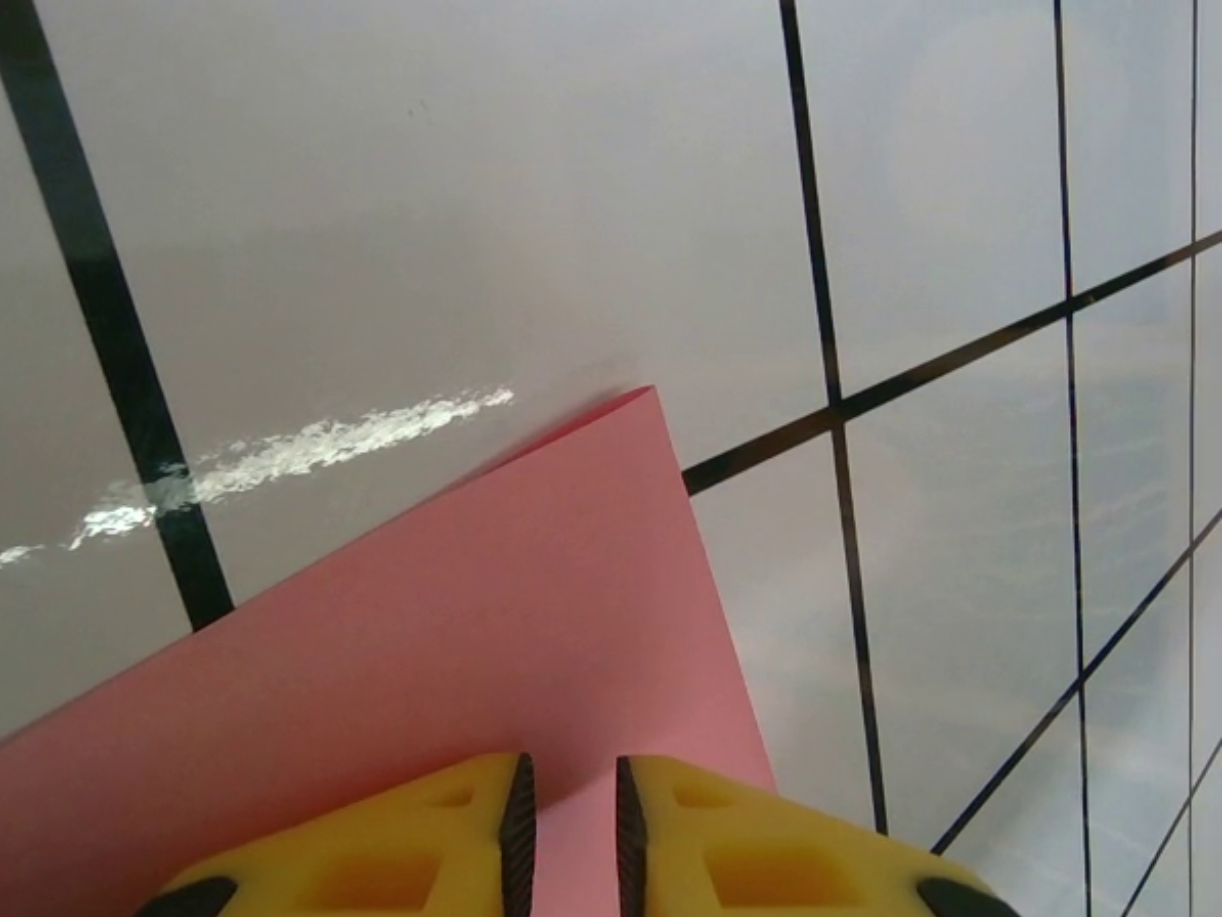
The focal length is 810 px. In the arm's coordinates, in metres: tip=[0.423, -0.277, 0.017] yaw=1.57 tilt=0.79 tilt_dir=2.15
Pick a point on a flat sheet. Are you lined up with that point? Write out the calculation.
Flat sheet: at (426, 658)
Going straight down, the gripper lands at: (550, 778)
Offset right in the image ≈ -0.017 m
Offset up in the image ≈ 0.018 m
Image right, in the arm's axes = (cos(yaw), sin(yaw)) = (cos(1.57), sin(1.57)) = (0.001, 1.000)
Image up, in the arm's axes = (-sin(yaw), cos(yaw)) = (-1.000, 0.001)
Move = offset right × image right + offset up × image up = -0.017 × (0.001, 1.000) + 0.018 × (-1.000, 0.001) = (-0.018, -0.017) m
New position = tip + move = (0.423, -0.277) + (-0.018, -0.017) = (0.405, -0.294) m
Distance to move = √((-0.018)² + (-0.017)²) = 0.025 m
Lined up (within 0.02 m)? 0.025 ≥ 0.02, so no
